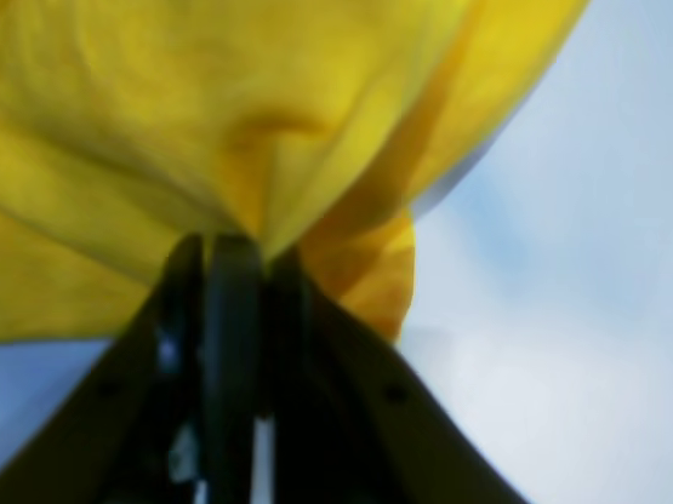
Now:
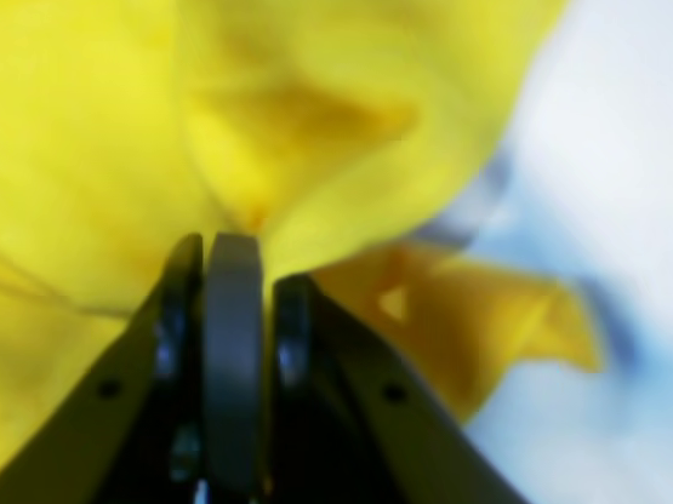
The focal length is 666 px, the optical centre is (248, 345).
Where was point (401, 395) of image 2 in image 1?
on the gripper
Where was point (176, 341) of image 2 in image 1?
on the gripper
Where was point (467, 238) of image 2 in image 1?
out of view
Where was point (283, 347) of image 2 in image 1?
on the gripper
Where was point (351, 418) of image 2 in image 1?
on the gripper
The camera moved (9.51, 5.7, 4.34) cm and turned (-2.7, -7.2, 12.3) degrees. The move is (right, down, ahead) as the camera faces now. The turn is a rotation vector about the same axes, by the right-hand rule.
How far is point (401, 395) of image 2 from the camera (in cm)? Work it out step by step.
Match in image 1: it moves with the camera, so can't triangulate
Estimated depth ≈ 8.4 cm
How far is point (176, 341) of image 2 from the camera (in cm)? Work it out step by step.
Match in image 1: it moves with the camera, so can't triangulate
Estimated depth ≈ 9.4 cm
